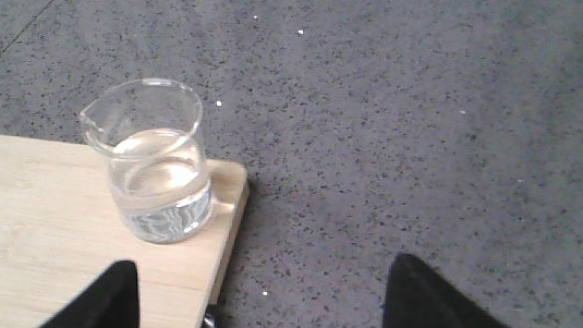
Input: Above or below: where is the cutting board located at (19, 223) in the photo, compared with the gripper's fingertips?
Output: above
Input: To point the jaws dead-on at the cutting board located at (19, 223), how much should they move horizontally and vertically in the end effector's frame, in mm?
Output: 118mm to the left, then 52mm down
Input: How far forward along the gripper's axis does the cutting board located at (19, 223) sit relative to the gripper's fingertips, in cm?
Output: 12.9cm
